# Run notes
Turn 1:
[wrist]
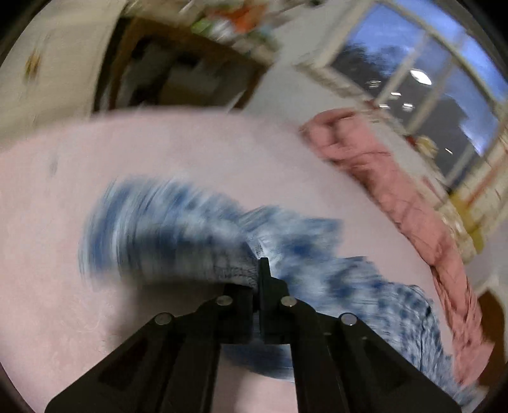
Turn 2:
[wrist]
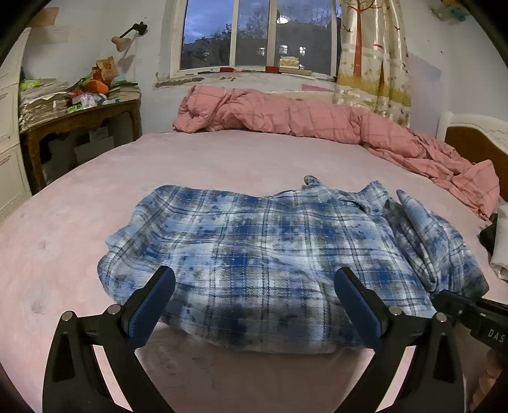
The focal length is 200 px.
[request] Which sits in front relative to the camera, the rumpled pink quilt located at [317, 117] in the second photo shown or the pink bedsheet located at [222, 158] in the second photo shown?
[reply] pink bedsheet
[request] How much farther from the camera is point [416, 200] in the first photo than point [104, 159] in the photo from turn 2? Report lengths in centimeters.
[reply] 15.8
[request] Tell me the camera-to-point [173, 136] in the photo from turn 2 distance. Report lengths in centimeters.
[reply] 75.5
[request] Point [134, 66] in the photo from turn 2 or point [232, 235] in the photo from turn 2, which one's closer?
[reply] point [232, 235] in the photo from turn 2
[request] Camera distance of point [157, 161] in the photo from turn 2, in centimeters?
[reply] 47.8
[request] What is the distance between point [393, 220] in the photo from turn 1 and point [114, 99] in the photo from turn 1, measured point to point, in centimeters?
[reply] 134.9
